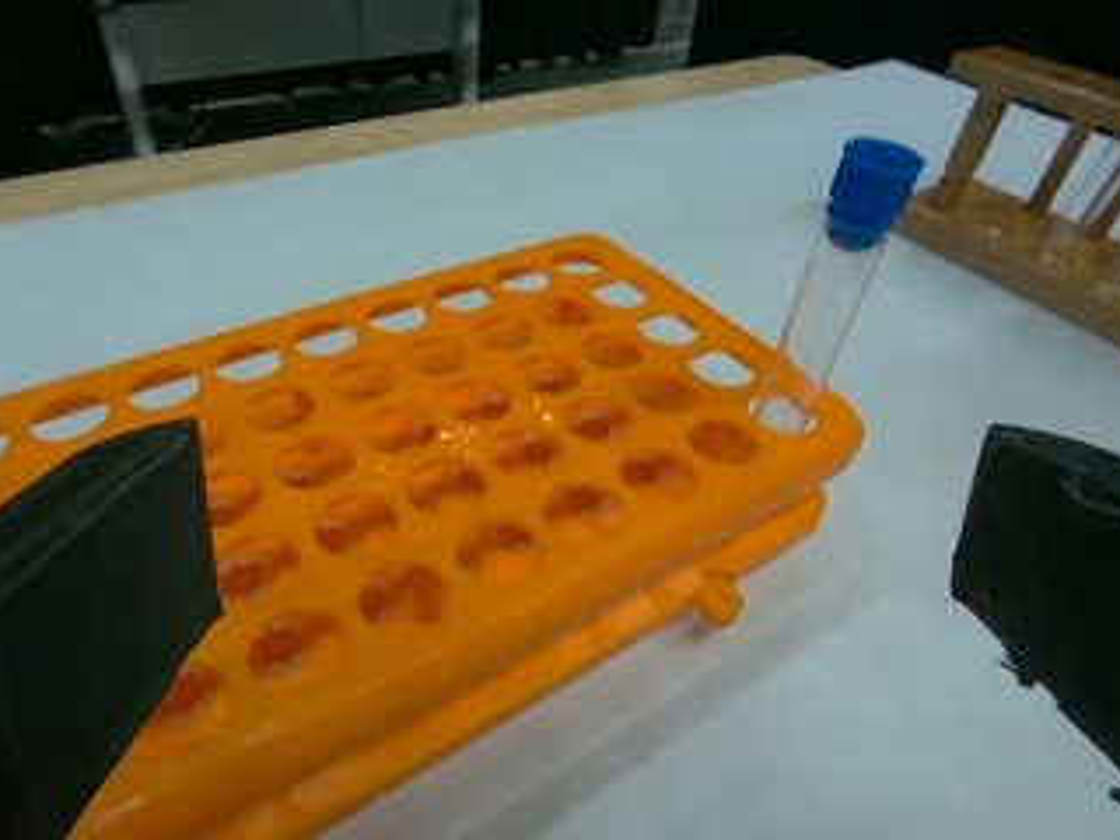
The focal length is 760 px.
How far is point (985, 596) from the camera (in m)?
0.081
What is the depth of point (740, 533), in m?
0.201
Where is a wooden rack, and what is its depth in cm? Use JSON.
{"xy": [967, 218], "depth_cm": 37.3}
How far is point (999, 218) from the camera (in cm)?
37.4
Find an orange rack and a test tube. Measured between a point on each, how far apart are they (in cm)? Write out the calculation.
Orange rack: at (502, 481), depth ≈ 17.7 cm
Test tube: at (880, 166), depth ≈ 15.5 cm
Offset across the image ≈ 10.2 cm
Depth offset = 17.7 − 15.5 = 2.2 cm
Straight-line distance = √(offset across the image² + depth offset²) = √(10.2² + 2.2²) = 10.4 cm
